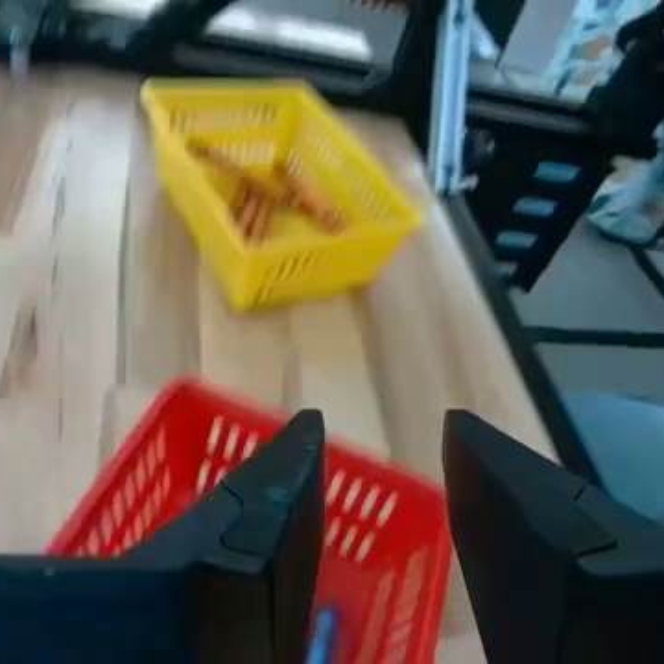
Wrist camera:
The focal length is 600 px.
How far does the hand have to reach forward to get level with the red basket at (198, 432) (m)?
Measured along the approach axis, the fingertips are short of the red basket at (198, 432) by 0.104 m.
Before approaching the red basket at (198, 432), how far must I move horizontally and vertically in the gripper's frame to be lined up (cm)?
The sideways and vertical offset from the gripper's axis to the red basket at (198, 432) is 6.3 cm left and 5.6 cm down.
